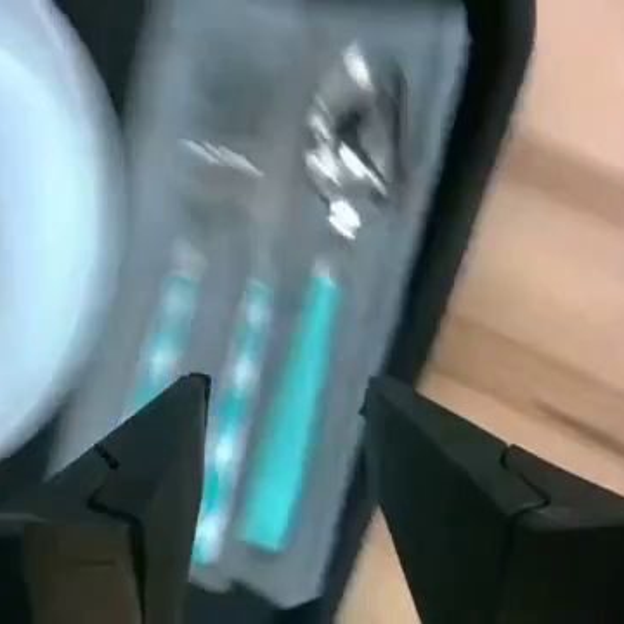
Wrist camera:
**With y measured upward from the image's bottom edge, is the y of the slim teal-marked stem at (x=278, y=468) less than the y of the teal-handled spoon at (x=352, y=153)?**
yes

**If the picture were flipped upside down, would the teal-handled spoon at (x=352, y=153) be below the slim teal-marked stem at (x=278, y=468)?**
yes

